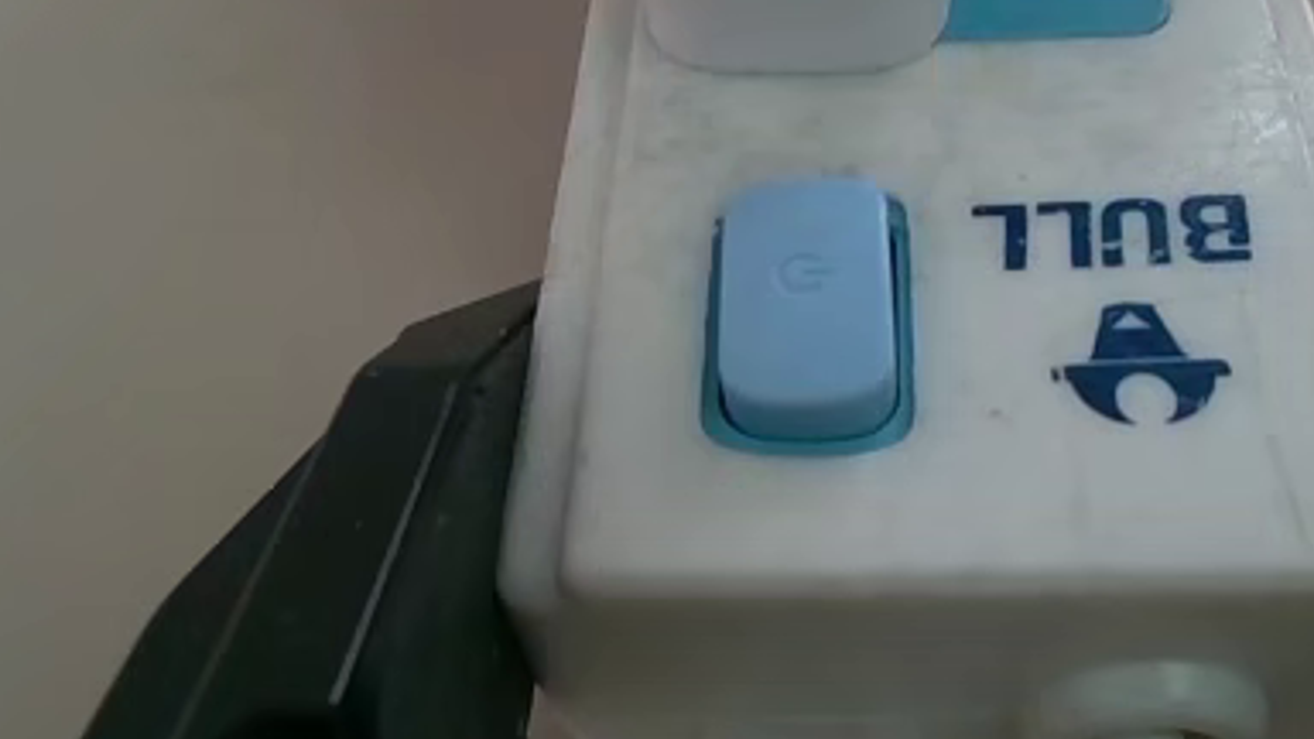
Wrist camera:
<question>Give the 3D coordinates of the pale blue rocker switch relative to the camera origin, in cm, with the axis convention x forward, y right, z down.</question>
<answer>(8.5, -0.1, 0.5)</answer>
